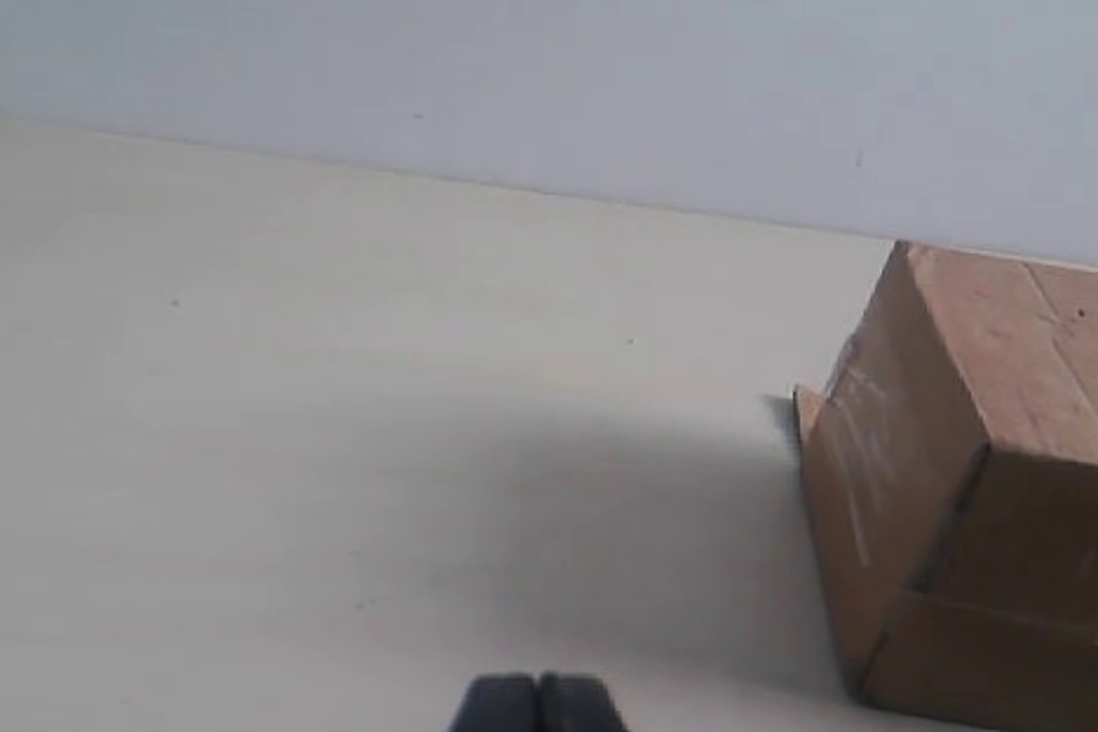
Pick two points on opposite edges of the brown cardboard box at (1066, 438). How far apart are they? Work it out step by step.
True span ≈ 16.5 cm
Opposite edges: (1020, 731), (1093, 272)
Apparent span = sqrt((1093 - 1020)^2 + (731 - 272)^2) = 465 px
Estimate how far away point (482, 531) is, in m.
0.42
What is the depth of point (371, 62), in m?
0.63
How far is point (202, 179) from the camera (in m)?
0.62
